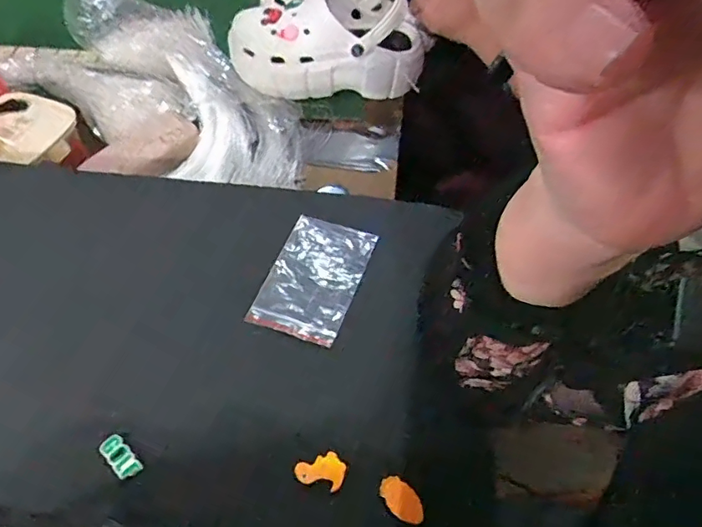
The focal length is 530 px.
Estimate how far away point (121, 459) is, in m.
0.340
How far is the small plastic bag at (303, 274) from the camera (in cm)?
42.2
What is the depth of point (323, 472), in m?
0.336
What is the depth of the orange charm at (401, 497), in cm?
32.6
